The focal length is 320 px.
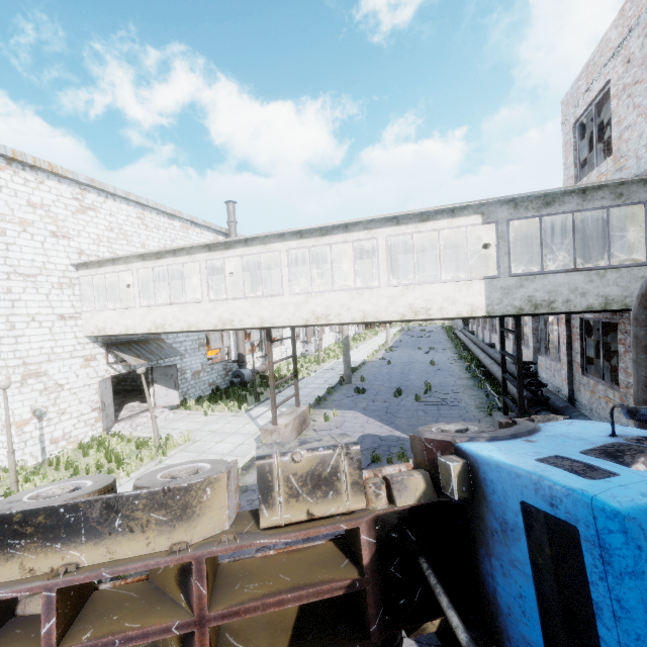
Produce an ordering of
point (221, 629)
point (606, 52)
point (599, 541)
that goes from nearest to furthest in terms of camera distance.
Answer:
point (599, 541), point (221, 629), point (606, 52)

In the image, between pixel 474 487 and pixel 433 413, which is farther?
pixel 433 413

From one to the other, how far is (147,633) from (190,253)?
34.8 feet

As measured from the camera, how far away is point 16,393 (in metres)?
11.4

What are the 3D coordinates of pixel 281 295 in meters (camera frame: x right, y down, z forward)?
(-1.40, -0.92, 10.76)

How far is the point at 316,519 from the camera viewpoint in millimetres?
4176

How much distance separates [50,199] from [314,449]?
49.5 ft

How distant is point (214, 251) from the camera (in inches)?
451

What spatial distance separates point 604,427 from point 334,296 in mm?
7121

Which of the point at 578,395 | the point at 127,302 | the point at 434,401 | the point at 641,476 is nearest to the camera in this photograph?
the point at 641,476

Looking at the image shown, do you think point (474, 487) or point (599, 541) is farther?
point (474, 487)

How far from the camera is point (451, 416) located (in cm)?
1412

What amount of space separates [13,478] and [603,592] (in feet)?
45.3

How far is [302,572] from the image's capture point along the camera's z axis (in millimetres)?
4133

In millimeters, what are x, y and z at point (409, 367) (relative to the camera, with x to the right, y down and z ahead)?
(6926, 3524, 25922)

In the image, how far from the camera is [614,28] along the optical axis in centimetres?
902

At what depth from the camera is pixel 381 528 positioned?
4.18 metres

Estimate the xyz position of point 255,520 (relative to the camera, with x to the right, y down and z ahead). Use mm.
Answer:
(-912, 2628, 4324)

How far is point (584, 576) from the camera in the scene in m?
4.23

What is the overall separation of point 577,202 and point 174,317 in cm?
1296

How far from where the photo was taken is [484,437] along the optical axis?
4.28 m

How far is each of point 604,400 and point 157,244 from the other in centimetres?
2076
